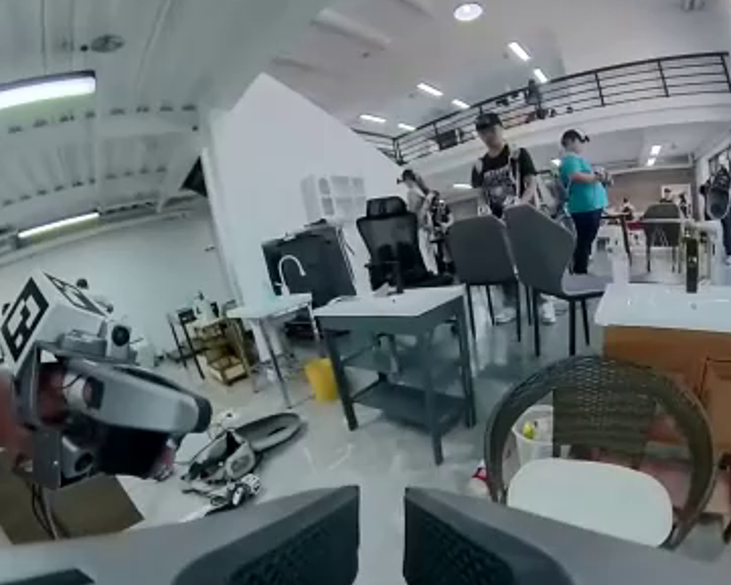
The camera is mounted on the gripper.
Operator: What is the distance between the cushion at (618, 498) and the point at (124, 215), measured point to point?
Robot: 664 cm
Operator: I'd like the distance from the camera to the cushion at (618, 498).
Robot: 49 cm
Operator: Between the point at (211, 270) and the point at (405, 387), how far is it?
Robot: 504 cm
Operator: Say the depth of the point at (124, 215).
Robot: 467 cm
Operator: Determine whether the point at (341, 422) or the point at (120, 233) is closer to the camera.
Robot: The point at (341, 422)
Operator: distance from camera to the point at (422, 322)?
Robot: 123 cm
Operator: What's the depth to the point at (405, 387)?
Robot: 185 cm
